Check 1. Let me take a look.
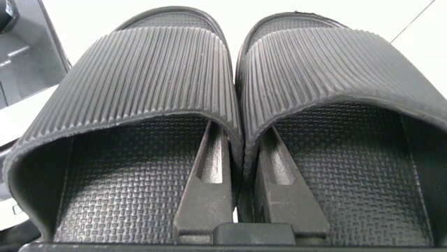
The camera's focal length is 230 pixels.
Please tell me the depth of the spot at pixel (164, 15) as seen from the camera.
Approx. 6.3 inches.
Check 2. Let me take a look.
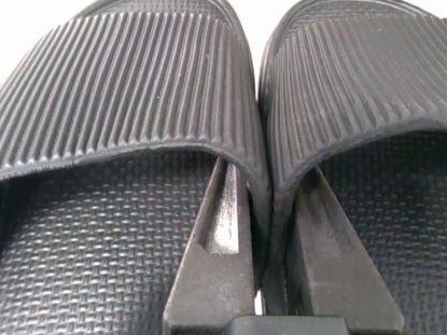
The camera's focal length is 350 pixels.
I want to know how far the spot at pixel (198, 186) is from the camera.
Approx. 4.7 inches.
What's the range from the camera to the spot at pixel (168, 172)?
Approx. 4.9 inches.
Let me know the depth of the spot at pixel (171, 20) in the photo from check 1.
Approx. 6.1 inches.
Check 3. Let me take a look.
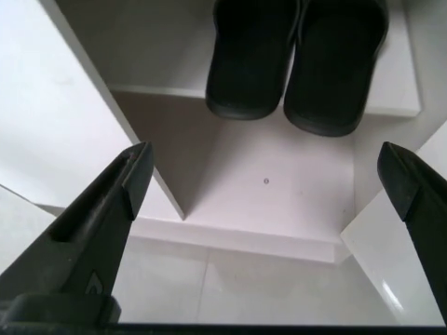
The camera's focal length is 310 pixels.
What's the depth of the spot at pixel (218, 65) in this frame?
Approx. 11.8 inches.
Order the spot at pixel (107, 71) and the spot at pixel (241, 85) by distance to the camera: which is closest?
The spot at pixel (241, 85).
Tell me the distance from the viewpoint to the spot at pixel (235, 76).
Approx. 11.5 inches.
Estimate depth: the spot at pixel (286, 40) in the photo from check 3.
Approx. 11.9 inches.
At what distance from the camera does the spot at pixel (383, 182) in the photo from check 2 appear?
Approx. 4.9 inches.
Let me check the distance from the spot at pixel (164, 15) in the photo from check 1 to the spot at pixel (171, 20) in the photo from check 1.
Approx. 0.4 inches.
